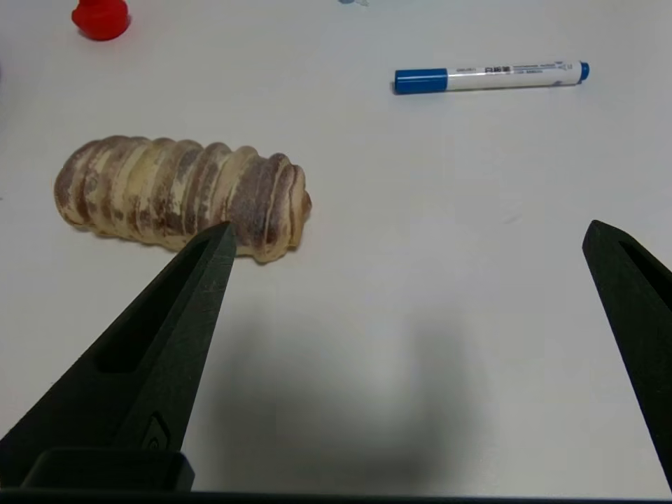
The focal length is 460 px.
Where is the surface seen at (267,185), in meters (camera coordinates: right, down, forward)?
(-0.037, -0.037, 0.255)

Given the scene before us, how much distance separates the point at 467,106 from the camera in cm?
34.1

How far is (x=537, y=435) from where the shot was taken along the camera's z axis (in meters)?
0.20

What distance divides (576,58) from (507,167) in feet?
0.48

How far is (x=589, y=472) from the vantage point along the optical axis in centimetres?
19.5

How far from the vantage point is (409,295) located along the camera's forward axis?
0.25m

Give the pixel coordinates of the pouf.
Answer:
(351,2)

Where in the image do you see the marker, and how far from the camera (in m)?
(488, 75), 0.338 m

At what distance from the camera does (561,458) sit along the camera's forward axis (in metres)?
0.20

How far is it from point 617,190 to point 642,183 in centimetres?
2.0

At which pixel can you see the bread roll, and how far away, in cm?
(180,192), 25.8 cm

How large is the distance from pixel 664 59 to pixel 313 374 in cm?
38.1

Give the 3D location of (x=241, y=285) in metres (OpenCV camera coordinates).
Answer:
(-0.053, 0.020, 0.266)

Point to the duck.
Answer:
(99, 17)

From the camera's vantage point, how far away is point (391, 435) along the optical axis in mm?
212

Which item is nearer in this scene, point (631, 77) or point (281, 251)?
point (281, 251)

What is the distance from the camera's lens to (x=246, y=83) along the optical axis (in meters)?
0.37

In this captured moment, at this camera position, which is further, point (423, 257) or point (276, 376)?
point (423, 257)

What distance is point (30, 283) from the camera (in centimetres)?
28.0

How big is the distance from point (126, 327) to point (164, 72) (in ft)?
1.18

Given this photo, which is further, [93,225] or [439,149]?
[439,149]
